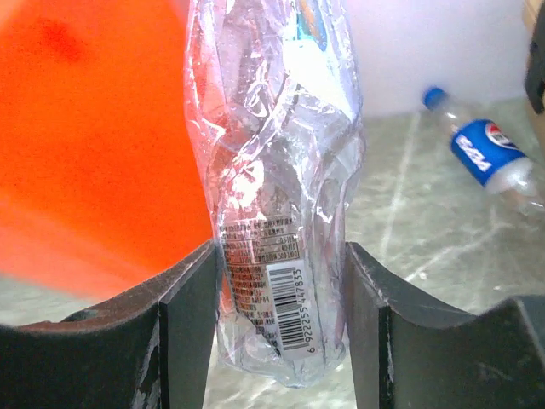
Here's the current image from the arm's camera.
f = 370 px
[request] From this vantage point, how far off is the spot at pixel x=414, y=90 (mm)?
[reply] 512
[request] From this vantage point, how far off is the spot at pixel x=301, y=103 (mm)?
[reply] 112
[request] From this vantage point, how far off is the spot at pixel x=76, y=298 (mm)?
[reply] 598
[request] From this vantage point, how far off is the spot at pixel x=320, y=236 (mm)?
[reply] 114
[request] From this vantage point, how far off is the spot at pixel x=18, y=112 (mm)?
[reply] 213
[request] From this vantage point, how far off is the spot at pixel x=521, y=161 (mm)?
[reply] 383
